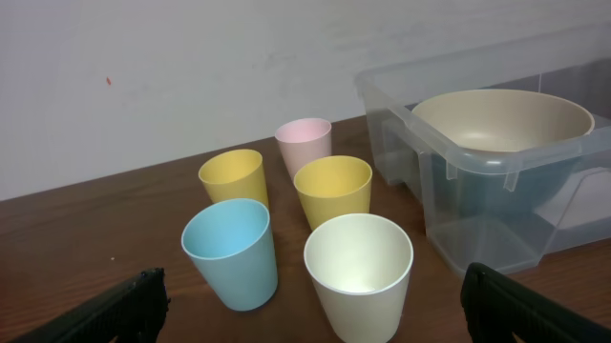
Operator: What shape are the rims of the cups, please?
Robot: The rims of the cups are round.
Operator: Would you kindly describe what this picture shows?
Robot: Several colourful cups stand on a dark brown table beside a clear plastic bin holding a cream bowl, with dark gripper fingers at the lower edges.
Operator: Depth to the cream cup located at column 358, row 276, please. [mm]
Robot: 279
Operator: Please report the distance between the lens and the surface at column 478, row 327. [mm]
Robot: 86
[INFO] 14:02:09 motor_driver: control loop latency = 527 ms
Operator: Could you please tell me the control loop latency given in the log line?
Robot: It is 527 ms.
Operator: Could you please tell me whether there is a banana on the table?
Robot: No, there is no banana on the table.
